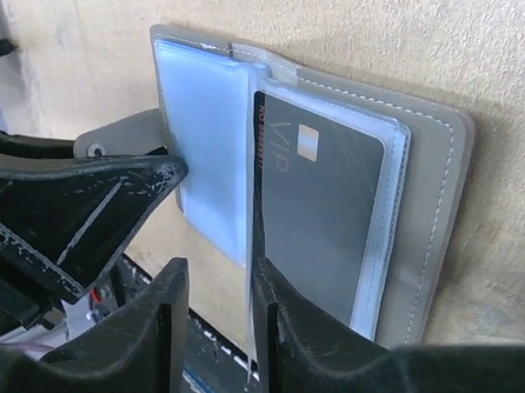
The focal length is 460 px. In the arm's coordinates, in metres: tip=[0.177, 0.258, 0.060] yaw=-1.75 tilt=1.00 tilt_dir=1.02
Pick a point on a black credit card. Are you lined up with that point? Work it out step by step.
Black credit card: pixel (318, 166)
Spot straight below the gripper: (308, 226)
Error right in the image ~ 0.002 m
Error up in the image ~ 0.025 m
Image right, in the arm's axes = (cos(yaw), sin(yaw)) = (cos(-1.75), sin(-1.75)) = (-0.178, -0.984)
Image up, in the arm's axes = (-sin(yaw), cos(yaw)) = (0.984, -0.178)
Move = error right * image right + error up * image up = 0.002 * (-0.178, -0.984) + 0.025 * (0.984, -0.178) = (0.024, -0.006) m
Target = tip + move = (0.177, 0.258) + (0.024, -0.006) = (0.201, 0.252) m
Distance to move = sqrt(0.024**2 + (-0.006)**2) = 0.025 m
Lined up (within 0.02 m)? 0.025 >= 0.02, so no
